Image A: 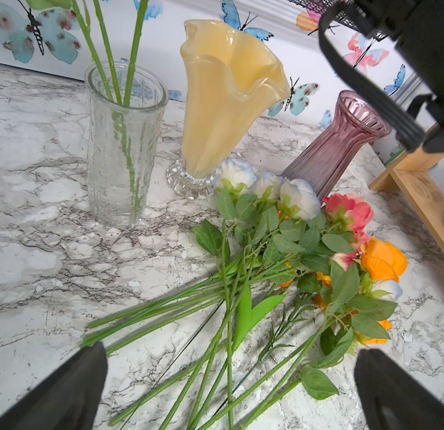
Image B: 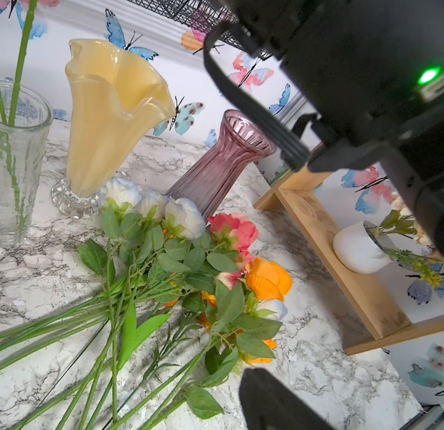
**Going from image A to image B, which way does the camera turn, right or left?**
right

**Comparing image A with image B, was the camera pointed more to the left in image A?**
yes

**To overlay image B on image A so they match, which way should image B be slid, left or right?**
right

